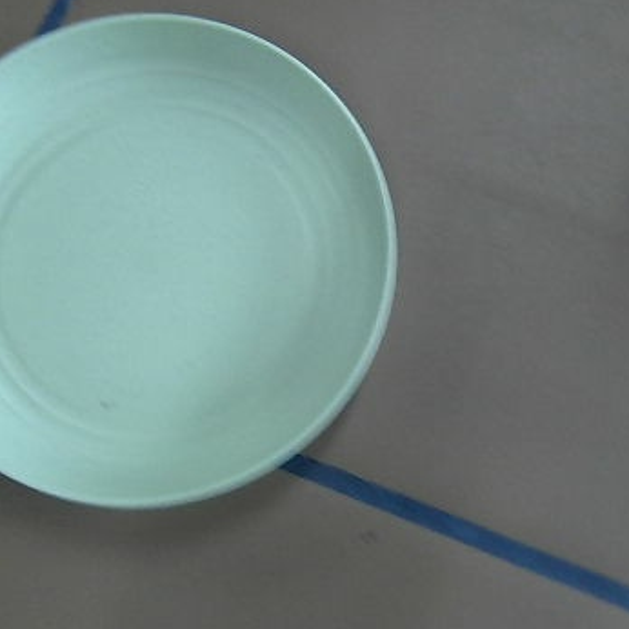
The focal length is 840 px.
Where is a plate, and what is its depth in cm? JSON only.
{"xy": [139, 255], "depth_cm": 39.6}
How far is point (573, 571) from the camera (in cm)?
37.1
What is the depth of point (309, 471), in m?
0.381
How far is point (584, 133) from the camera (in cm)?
41.2
